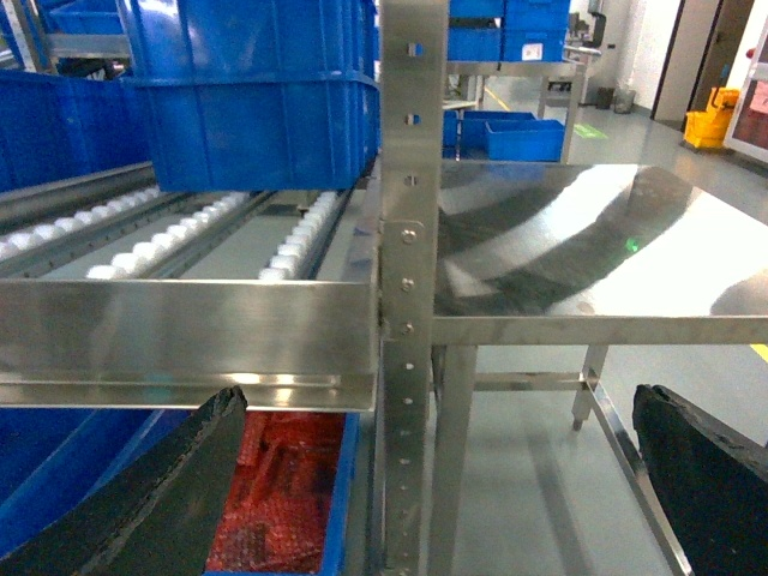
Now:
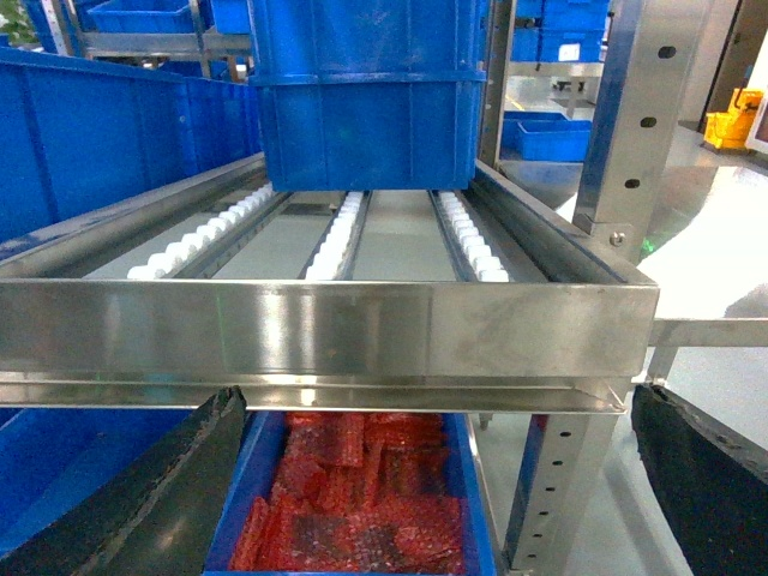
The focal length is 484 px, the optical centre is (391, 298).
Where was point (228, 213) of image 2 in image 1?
[87, 213]
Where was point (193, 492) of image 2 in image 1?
on the gripper
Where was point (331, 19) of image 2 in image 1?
[199, 21]
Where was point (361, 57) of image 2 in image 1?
[233, 58]
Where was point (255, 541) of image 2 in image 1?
hidden
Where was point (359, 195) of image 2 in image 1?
[241, 195]
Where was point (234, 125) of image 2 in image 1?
[144, 126]
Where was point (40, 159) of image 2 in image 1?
out of view
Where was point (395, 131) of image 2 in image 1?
[272, 132]
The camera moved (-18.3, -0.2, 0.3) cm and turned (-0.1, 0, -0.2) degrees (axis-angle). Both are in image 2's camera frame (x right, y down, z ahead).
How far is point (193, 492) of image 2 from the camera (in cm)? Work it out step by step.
Same point in image 1: it moves with the camera, so can't triangulate
Depth ≈ 7.9 cm
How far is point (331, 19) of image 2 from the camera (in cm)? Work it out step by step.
Same point in image 1: (199, 21)
Lens distortion: small
Corrected for the turn = (199, 21) rotated by (0.1, 0, 0.2) degrees = (200, 19)
Shift in x = 200 - 331 = -131 px
Pixels from centre = 200 - 391 = -191 px
Depth = (focal length * move right - pixels from centre * move ahead) / shift = (484 * (-18.3) - (-191) * 0.3) / (-131) = (-8857.2 - (-57.3)) / (-131) = -8799.9 / (-131) = 67.2 cm
